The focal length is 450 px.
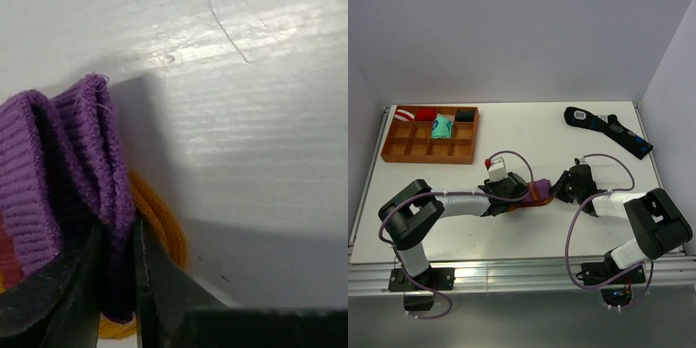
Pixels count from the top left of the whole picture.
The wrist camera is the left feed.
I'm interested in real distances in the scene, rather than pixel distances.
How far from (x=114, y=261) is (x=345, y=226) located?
0.063m

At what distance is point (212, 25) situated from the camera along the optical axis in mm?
126

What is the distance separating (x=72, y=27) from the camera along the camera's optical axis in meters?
0.154

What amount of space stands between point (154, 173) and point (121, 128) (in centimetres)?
1.9

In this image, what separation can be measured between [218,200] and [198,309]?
102mm

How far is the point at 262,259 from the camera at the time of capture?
133 mm

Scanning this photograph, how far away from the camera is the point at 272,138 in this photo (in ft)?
0.407

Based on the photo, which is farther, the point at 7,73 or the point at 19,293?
the point at 7,73

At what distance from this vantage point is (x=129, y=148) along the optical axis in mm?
151

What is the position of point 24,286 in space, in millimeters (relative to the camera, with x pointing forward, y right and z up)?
(88, -30, -23)

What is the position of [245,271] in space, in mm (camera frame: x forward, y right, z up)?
(137, 21, -29)

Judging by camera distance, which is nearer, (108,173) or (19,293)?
(19,293)

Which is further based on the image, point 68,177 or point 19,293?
point 68,177

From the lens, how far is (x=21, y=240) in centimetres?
15.0

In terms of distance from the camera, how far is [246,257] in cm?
13.6

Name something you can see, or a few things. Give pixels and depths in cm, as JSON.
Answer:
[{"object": "folded purple cuff", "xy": [6, 167], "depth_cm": 14.6}]

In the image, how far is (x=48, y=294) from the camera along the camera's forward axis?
3.27 inches
